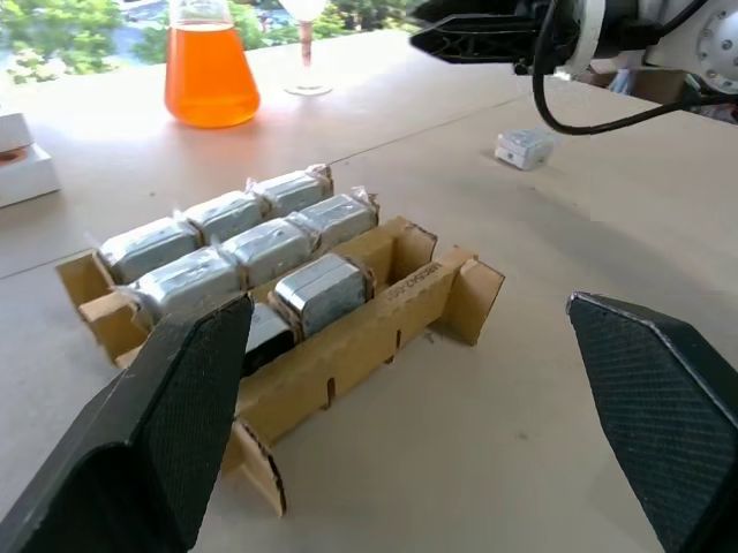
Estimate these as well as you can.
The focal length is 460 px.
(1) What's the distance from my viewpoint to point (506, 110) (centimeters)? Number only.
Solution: 54.6
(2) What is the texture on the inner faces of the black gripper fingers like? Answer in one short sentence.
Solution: The inner faces are covered in a fine, ridged texture.
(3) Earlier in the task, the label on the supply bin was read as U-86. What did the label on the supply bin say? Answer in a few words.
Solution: U-86
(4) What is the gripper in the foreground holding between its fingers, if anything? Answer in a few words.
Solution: Nothing, it is open
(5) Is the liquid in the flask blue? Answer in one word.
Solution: No
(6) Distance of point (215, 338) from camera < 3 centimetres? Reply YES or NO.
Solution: NO.
